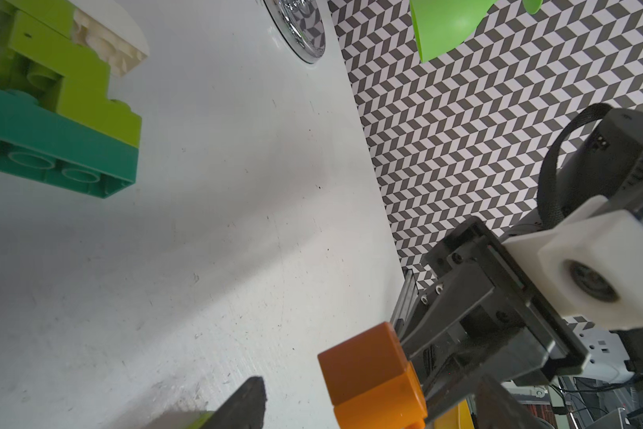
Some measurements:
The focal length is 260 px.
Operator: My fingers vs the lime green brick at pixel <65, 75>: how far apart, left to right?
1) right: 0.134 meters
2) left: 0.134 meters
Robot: 2
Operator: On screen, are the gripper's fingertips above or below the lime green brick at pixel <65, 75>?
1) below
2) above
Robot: 1
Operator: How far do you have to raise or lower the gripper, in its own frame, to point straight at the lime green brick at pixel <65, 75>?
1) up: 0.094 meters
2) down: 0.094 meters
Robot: 1
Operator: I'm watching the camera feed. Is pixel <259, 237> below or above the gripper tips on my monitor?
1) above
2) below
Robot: 1
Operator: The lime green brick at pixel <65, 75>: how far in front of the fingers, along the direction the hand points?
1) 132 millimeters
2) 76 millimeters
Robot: 2
